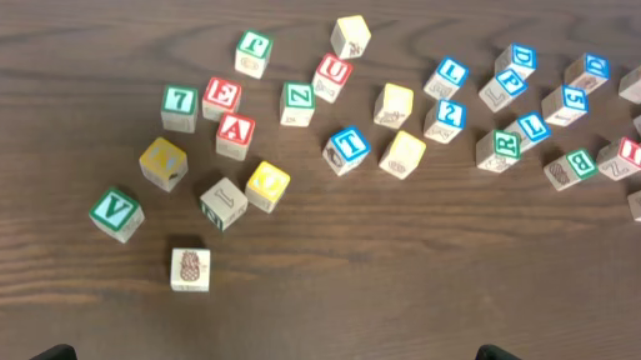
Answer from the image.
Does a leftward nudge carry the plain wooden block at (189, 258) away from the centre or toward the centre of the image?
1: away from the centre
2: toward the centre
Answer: 1
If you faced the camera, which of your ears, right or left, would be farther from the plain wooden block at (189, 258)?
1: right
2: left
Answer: 2
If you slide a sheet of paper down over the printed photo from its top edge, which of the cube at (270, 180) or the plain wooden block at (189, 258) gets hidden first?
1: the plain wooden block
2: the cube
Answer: 2
